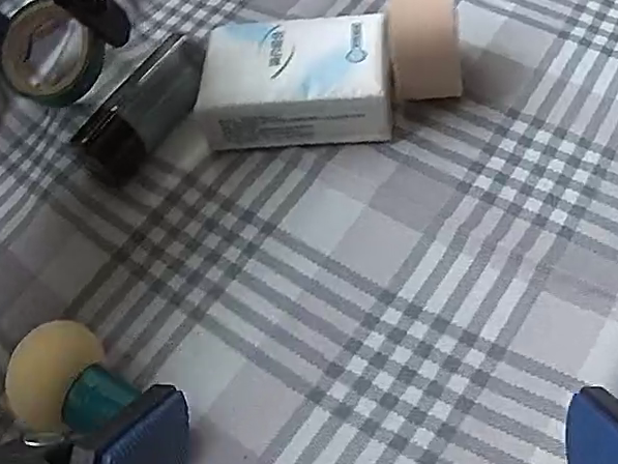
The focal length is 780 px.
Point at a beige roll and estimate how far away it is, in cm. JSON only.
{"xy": [427, 42], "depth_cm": 28.1}
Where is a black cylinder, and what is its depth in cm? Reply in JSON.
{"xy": [137, 110], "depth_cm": 30.1}
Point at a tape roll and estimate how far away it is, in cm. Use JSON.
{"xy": [64, 79], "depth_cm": 30.2}
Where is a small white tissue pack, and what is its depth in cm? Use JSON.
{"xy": [302, 84], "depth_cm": 28.9}
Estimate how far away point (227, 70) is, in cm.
29.7
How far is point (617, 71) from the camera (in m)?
0.317
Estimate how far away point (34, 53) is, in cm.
30.7
